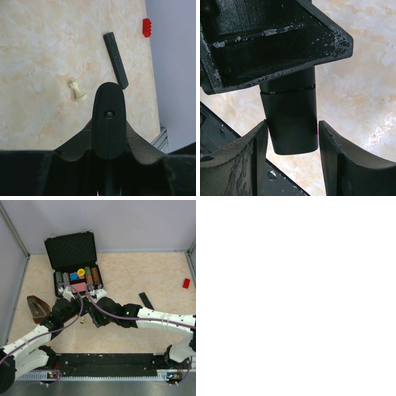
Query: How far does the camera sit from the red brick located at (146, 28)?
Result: Maybe 0.65 meters.
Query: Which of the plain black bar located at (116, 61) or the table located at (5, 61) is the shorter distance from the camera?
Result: The table is nearer the lens.
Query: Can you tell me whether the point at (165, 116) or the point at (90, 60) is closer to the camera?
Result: Looks like the point at (90, 60).
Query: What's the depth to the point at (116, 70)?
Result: Roughly 0.46 meters from the viewpoint.
